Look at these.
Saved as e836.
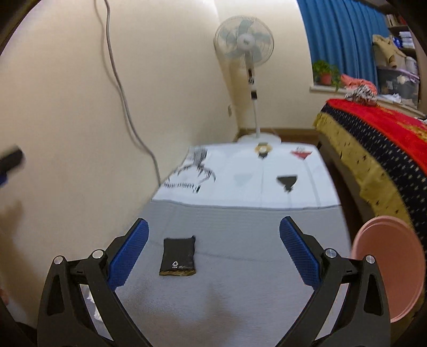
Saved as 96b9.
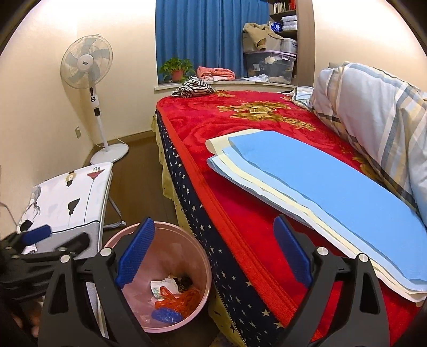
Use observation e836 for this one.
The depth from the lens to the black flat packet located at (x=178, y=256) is 0.263 m.
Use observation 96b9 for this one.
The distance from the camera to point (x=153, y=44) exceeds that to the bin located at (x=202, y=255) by 0.769 m.
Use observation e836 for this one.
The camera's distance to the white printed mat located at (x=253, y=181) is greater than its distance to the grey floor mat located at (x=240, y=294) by 0.229 m.
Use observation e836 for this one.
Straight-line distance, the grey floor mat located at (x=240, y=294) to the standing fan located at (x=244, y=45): 1.272 m.
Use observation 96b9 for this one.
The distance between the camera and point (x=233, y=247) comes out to 0.176 m.
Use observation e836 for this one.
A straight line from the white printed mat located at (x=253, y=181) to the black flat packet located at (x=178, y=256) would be 0.264 m long.
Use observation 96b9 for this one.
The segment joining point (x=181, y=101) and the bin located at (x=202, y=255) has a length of 0.762 m.
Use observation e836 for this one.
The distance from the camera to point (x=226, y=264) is 0.241 m.
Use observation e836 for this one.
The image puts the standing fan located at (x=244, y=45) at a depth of 0.855 m.
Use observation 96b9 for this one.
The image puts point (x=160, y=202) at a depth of 0.889 m.
